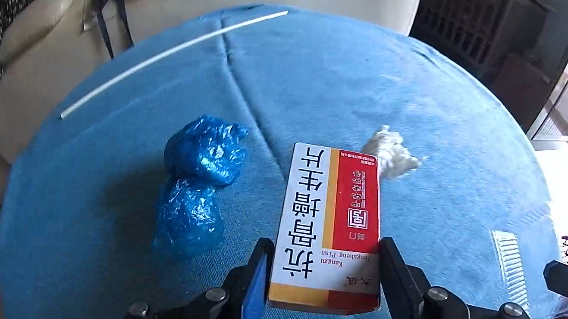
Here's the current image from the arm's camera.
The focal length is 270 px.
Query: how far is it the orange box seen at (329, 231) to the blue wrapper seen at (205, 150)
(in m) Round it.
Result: Approximately 0.13 m.
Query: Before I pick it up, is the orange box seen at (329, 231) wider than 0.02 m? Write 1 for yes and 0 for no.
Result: 1
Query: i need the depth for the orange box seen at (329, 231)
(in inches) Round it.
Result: About 4 in from the camera.
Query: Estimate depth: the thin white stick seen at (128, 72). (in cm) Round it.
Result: Roughly 37 cm from the viewpoint.
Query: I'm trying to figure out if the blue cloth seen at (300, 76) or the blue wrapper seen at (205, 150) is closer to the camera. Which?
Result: The blue wrapper is closer to the camera.
